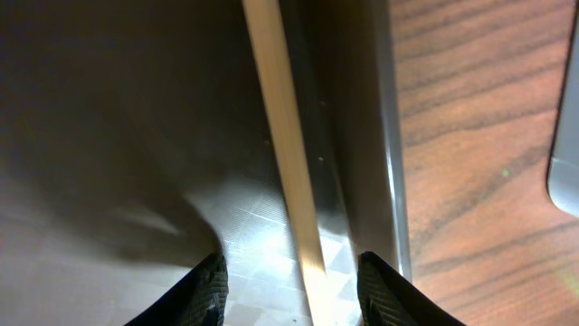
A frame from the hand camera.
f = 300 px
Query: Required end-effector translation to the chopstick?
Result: left: 0.002 metres, then up: 0.037 metres, then forward: 0.007 metres
